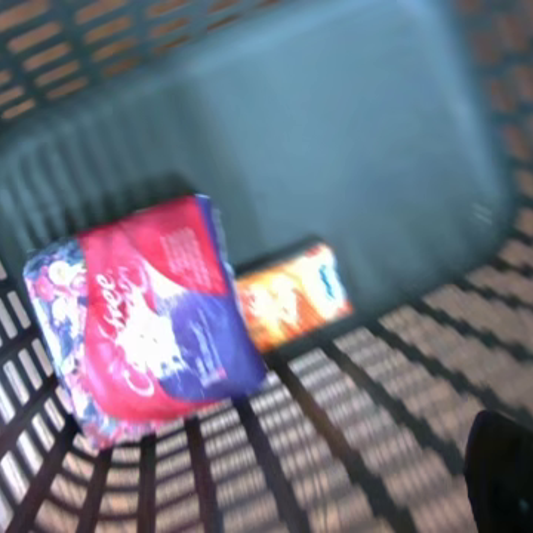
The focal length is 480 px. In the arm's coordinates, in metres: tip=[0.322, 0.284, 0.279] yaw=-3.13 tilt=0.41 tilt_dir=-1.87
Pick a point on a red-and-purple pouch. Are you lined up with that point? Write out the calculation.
Red-and-purple pouch: at (141, 326)
Spot straight below the gripper: (164, 301)
Gap right in the image: about -0.014 m
Gap up in the image: about -0.014 m
Image right, in the arm's axes = (cos(yaw), sin(yaw)) = (cos(-3.13), sin(-3.13)) = (-1.000, -0.012)
Image up, in the arm's axes = (-sin(yaw), cos(yaw)) = (0.012, -1.000)
Move = gap right * image right + gap up * image up = -0.014 * (-1.000, -0.012) + (-0.014) * (0.012, -1.000) = (0.014, 0.014) m
Goal = tip + move = (0.322, 0.284) + (0.014, 0.014) = (0.336, 0.298) m
Length of the move = sqrt(0.014^2 + 0.014^2) = 0.01980 m
Lined up (within 0.02 m)? 0.01980 < 0.02, so yes
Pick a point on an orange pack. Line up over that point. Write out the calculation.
Orange pack: at (293, 296)
Spot straight below the gripper: (164, 301)
Gap right in the image: about 0.090 m
Gap up in the image: about -0.001 m
Image right, in the arm's axes = (cos(yaw), sin(yaw)) = (cos(-3.13), sin(-3.13)) = (-1.000, -0.012)
Image up, in the arm's axes = (-sin(yaw), cos(yaw)) = (0.012, -1.000)
Move = gap right * image right + gap up * image up = 0.090 * (-1.000, -0.012) + (-0.001) * (0.012, -1.000) = (-0.090, 0.000) m
Goal = tip + move = (0.322, 0.284) + (-0.090, 0.000) = (0.232, 0.284) m
Length of the move = sqrt((-0.090)^2 + 0.000^2) = 0.090 m
Lined up before moving (within 0.02 m)? 0.090 >= 0.02, so no
